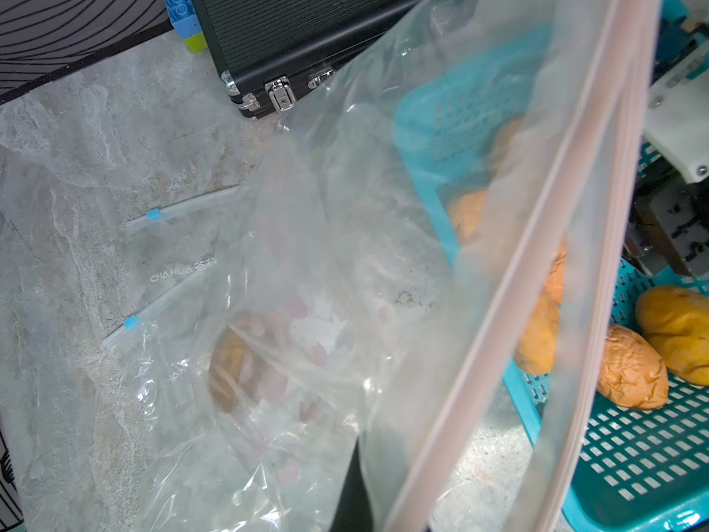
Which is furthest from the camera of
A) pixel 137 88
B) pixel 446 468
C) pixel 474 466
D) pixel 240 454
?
pixel 137 88

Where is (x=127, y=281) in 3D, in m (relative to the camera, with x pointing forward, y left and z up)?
(0.375, 0.269, -0.018)

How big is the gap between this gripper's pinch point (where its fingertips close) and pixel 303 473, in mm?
280

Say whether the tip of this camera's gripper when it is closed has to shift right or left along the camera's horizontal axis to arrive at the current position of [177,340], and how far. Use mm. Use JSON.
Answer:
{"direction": "left", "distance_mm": 210}

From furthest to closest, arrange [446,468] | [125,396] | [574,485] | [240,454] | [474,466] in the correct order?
1. [125,396]
2. [240,454]
3. [474,466]
4. [574,485]
5. [446,468]

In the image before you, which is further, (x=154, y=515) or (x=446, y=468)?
(x=154, y=515)

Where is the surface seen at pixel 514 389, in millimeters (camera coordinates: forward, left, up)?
(213, -120, -86)

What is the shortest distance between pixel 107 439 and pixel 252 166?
1.094 ft

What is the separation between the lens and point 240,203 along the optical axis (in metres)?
0.37

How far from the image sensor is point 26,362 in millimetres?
378

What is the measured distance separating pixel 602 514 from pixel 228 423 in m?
0.34

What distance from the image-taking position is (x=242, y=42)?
1.071 feet

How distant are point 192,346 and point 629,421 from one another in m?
0.45

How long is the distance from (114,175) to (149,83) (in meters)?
0.12

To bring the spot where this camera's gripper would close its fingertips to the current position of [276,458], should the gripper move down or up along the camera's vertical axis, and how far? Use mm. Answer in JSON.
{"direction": "down", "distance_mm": 142}

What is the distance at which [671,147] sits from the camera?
16.7 cm

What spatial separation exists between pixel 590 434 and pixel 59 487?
1.846 ft

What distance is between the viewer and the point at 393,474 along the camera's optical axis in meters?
0.07

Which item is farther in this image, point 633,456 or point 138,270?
point 138,270

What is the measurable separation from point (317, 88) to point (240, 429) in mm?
375

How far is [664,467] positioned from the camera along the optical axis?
20.6 centimetres

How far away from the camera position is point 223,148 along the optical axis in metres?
0.38

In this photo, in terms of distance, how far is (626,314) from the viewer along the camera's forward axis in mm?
292

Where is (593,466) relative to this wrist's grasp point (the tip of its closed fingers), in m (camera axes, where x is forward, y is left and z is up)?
(0.140, -0.195, -0.106)

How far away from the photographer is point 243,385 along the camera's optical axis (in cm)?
33.5

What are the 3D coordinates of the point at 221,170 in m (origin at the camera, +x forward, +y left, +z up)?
(0.380, 0.162, 0.109)

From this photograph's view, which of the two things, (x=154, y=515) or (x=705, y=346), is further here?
(x=154, y=515)
